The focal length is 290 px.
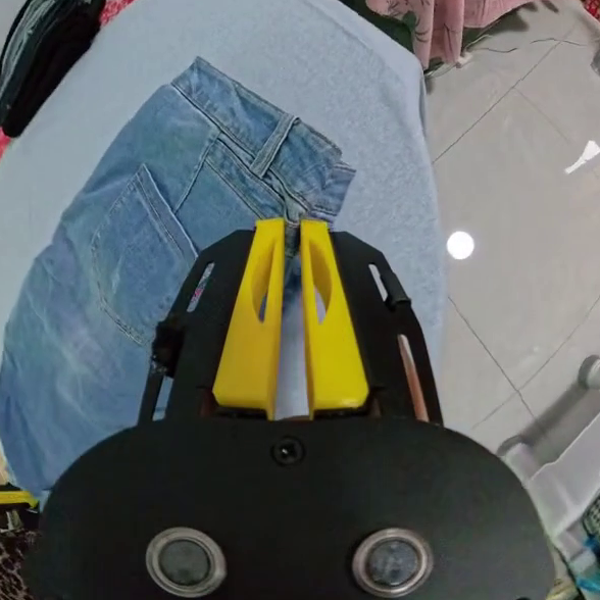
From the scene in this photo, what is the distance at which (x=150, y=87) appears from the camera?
320 millimetres

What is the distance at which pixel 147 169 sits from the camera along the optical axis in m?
0.29

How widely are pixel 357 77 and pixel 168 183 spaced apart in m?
0.25

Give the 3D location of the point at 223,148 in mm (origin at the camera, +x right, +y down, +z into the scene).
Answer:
(-80, -156, 263)

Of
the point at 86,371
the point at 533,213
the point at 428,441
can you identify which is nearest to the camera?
the point at 428,441

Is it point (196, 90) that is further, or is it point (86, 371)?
point (86, 371)

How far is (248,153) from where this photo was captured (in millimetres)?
259

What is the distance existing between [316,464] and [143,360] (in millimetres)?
331

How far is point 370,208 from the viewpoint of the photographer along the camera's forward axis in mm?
253

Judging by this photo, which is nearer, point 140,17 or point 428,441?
point 428,441

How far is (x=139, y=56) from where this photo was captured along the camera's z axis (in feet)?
1.08

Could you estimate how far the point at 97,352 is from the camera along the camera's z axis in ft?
1.13

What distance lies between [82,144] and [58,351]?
36.2cm

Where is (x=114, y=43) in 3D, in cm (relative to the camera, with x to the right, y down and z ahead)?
(-39.7, -51.2, 35.3)

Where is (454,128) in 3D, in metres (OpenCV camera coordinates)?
(0.671, -0.684, 0.956)

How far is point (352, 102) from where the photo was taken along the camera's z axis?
0.818 ft

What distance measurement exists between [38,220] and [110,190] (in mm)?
281

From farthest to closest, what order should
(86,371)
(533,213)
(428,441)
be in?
1. (533,213)
2. (86,371)
3. (428,441)

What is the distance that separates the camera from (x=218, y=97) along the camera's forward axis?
10.30 inches

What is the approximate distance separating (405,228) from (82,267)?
1.381 ft

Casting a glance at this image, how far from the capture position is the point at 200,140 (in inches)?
10.52

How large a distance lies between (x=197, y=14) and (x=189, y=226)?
397 millimetres

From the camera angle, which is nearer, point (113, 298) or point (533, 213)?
point (113, 298)
